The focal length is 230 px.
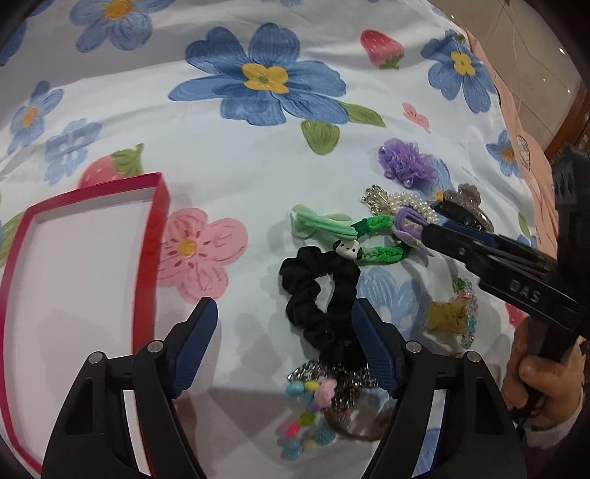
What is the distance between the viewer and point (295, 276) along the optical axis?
0.15 metres

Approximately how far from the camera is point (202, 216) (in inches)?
6.95

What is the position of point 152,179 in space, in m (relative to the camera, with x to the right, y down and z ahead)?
(-0.111, -0.053, 0.164)

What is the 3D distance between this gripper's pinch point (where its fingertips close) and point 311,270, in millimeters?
33

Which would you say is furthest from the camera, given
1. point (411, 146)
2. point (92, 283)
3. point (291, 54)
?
point (291, 54)

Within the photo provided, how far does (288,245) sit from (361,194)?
99 mm

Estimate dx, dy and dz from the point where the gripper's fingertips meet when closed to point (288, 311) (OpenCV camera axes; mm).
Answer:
(3, 11, 16)

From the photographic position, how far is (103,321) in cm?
12.3

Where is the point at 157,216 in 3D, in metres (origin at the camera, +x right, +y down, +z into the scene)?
(-0.098, -0.020, 0.156)

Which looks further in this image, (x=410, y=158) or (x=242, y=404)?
(x=410, y=158)

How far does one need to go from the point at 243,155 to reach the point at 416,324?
0.728 ft

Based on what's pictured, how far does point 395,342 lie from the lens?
7.5 centimetres

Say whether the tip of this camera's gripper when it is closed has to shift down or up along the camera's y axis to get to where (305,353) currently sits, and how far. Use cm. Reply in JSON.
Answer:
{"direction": "down", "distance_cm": 3.9}

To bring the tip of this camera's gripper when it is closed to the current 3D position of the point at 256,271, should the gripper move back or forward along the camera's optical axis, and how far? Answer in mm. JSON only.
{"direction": "forward", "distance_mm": 31}

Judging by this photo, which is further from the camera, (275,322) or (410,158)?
(410,158)

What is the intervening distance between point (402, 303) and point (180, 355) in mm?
165

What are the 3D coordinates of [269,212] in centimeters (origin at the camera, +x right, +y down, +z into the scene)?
(-1.2, -2.5, 18.6)

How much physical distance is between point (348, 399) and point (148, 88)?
16.72 inches

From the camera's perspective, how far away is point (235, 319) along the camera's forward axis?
0.470ft

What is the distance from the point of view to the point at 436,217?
0.700ft

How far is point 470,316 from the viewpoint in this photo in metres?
0.17

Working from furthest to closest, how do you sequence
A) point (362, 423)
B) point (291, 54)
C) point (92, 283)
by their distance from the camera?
point (291, 54), point (92, 283), point (362, 423)

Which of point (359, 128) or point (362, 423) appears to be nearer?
point (362, 423)

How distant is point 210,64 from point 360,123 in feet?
0.84

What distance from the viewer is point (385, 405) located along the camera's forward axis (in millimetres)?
122

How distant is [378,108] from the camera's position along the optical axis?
1.092 feet

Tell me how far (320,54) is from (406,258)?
15.68 inches
